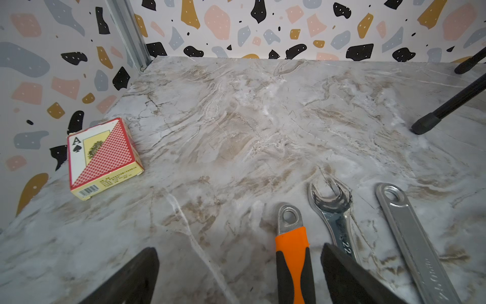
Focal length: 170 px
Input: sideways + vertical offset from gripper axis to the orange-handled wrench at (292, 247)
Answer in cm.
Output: 4.3 cm right; 3.8 cm down
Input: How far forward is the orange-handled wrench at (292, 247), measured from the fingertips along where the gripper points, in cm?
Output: 3.3 cm
